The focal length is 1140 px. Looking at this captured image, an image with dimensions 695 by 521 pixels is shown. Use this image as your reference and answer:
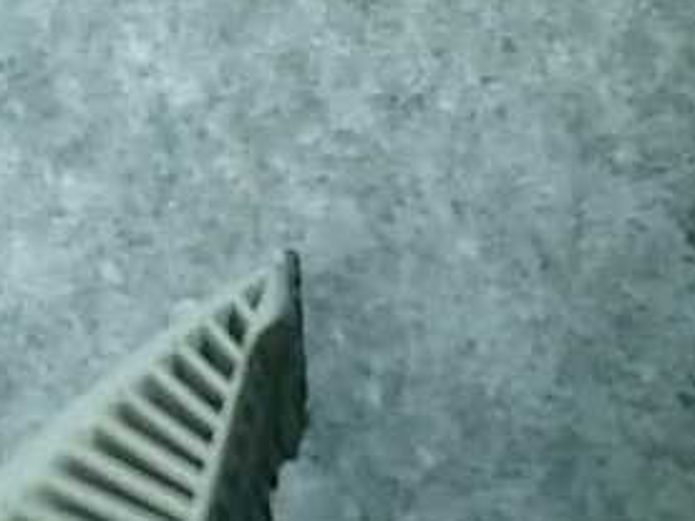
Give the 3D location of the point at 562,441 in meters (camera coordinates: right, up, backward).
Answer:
(0.027, -0.023, -0.146)

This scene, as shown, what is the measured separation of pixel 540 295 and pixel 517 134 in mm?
20

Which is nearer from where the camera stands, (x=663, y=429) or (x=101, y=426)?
(x=101, y=426)

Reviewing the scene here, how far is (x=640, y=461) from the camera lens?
0.482ft

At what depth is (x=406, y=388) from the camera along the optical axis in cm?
14.3

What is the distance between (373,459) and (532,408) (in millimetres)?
21

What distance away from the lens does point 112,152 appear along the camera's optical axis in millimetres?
135

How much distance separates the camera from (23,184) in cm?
13.5

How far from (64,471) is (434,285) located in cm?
5.4

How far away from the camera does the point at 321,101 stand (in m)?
0.14

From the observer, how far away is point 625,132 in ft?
0.46

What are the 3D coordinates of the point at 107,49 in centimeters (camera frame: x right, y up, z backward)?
(-2.8, 2.5, -13.4)

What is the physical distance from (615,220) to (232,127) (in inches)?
1.92

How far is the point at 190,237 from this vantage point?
0.14 metres

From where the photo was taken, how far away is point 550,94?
139 mm

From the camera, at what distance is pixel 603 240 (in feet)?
0.47

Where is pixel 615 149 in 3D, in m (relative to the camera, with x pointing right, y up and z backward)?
(0.034, 0.014, -0.141)

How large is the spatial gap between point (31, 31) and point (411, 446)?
0.07 m

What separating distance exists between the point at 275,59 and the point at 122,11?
19 mm
